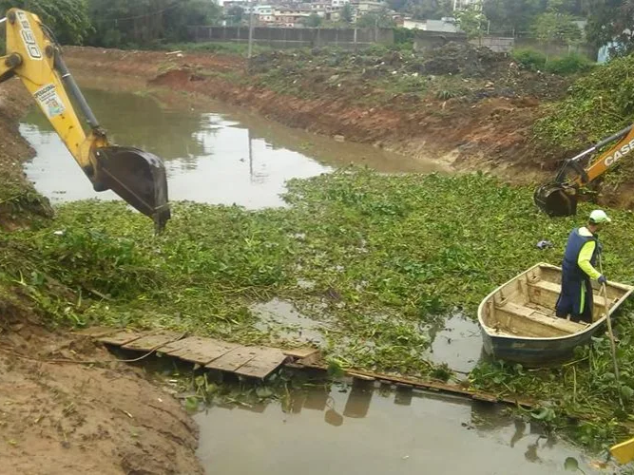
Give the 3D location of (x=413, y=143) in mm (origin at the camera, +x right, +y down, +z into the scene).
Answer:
(3345, -3235, 24333)

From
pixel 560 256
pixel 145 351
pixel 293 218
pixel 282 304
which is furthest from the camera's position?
pixel 293 218

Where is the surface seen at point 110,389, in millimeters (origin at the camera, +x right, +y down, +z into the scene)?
(-1957, 1438, 6592)

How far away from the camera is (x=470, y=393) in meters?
7.77

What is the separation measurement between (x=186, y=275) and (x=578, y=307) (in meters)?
5.33

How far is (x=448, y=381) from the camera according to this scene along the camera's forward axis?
26.9 ft

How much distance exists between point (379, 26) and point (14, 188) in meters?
45.0

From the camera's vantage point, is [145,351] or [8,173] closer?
[145,351]

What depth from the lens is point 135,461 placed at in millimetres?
5668

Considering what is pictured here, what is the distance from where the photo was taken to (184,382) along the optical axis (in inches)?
298

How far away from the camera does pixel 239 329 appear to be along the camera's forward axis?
29.0ft

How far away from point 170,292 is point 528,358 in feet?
15.3

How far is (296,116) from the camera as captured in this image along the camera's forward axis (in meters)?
30.2

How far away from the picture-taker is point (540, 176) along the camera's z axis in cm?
1829

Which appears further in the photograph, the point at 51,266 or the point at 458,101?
the point at 458,101

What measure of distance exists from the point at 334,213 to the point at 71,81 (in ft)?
23.0

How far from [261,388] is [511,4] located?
160ft

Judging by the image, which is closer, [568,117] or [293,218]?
[293,218]

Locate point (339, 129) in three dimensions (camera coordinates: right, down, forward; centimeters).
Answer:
(89, -422, 2748)

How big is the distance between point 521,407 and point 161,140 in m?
19.8

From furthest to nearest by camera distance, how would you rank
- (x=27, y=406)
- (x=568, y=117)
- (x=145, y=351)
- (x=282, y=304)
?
(x=568, y=117) > (x=282, y=304) > (x=145, y=351) > (x=27, y=406)

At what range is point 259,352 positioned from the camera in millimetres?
7921

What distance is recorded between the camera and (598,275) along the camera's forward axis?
8237mm
